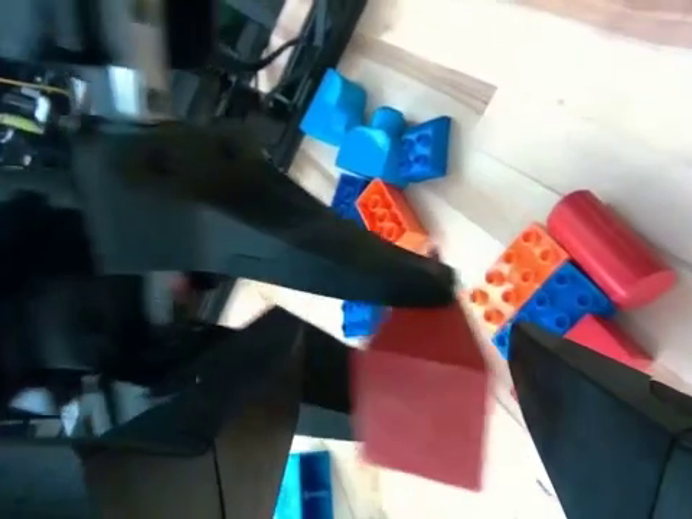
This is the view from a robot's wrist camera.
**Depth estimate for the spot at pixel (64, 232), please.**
4.9 inches.

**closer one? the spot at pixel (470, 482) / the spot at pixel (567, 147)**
The spot at pixel (470, 482).

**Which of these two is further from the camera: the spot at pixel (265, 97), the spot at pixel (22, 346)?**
The spot at pixel (265, 97).

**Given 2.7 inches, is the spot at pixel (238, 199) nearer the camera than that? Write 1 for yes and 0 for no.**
0

